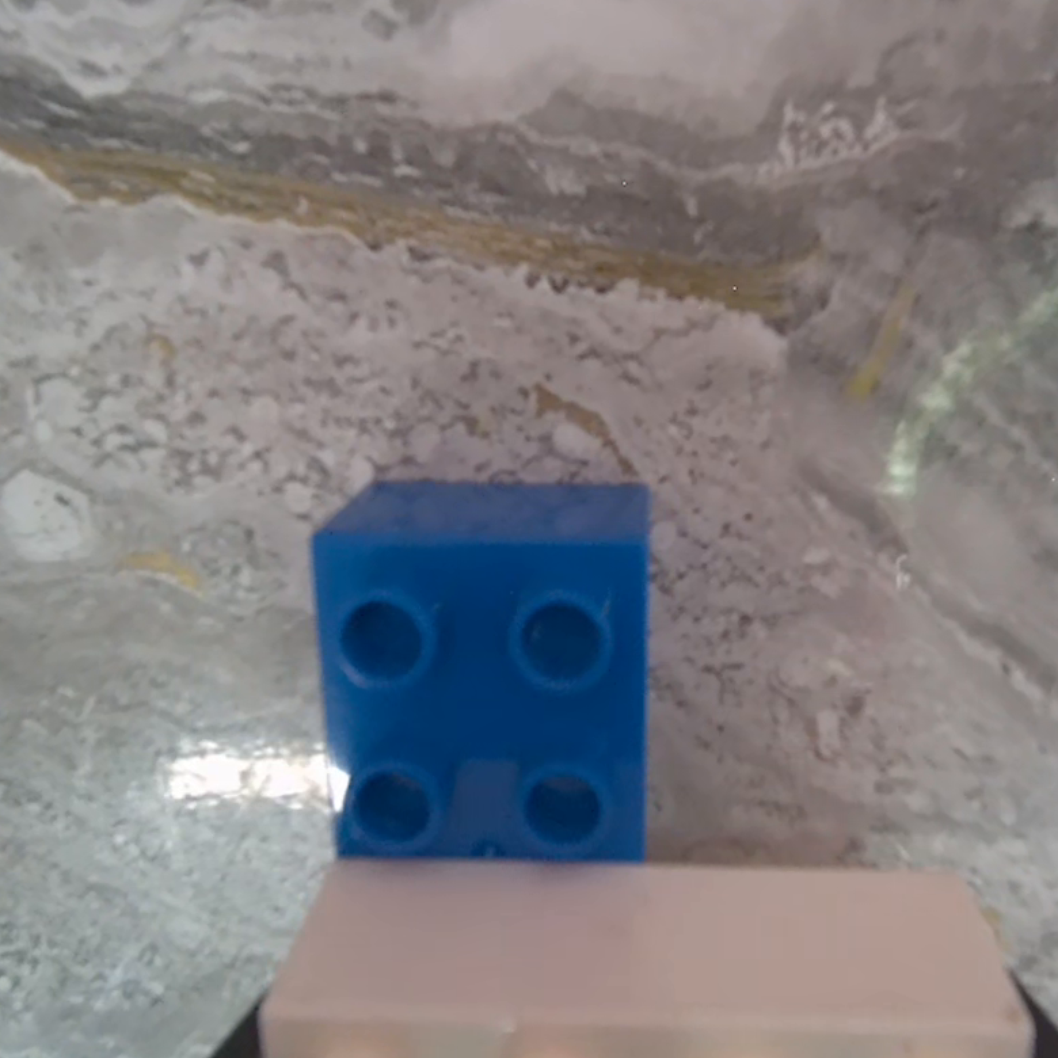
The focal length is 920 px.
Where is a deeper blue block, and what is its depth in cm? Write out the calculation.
Position in the image: (482, 590)
Edge pixels: (321, 669), (645, 673)
Size in the image = √((645 − 321)² + (673 − 669)²) = 324 px
Real size ≈ 3.1 cm
Distance = focal length × real size / size in the image = 920 × 3.1 / 324 = 8.8 cm
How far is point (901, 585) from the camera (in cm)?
10.6
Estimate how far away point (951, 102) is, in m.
0.093
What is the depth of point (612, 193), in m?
0.095
